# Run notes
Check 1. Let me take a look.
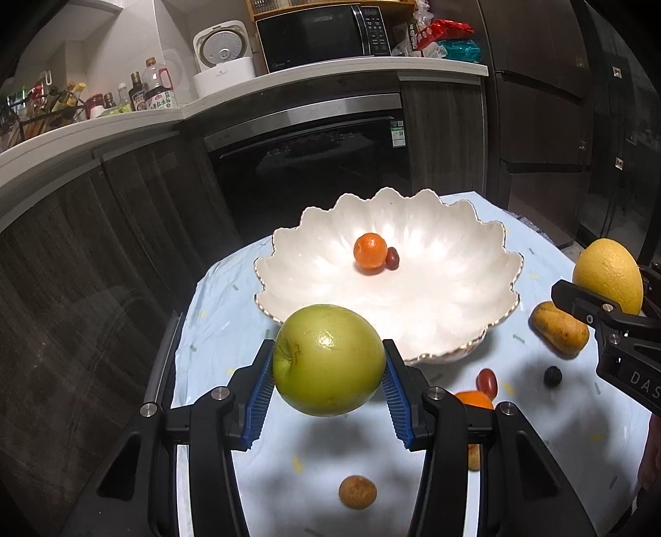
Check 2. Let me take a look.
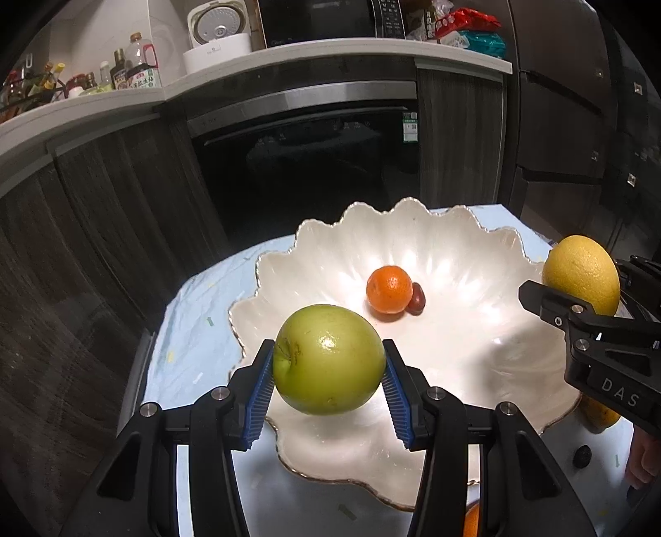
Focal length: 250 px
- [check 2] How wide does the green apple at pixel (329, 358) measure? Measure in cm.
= 4.4
